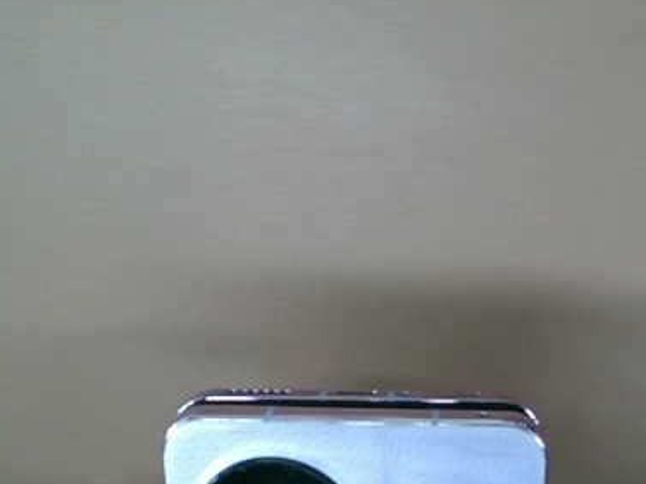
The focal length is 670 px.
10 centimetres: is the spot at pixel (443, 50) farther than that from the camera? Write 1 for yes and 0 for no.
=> 1
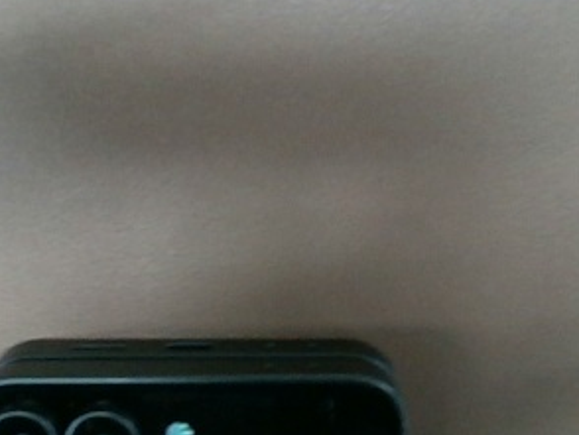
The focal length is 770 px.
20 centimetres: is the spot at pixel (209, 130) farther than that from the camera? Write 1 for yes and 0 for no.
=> 0
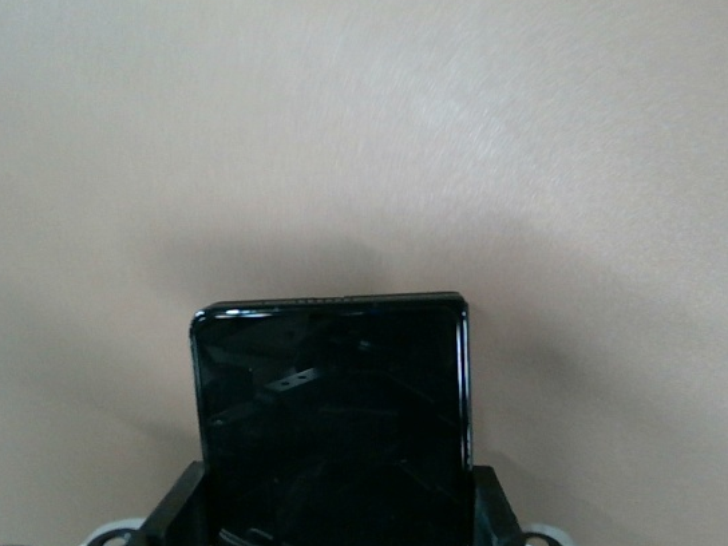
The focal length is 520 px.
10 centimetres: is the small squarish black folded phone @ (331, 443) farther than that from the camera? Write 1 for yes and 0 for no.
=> 1
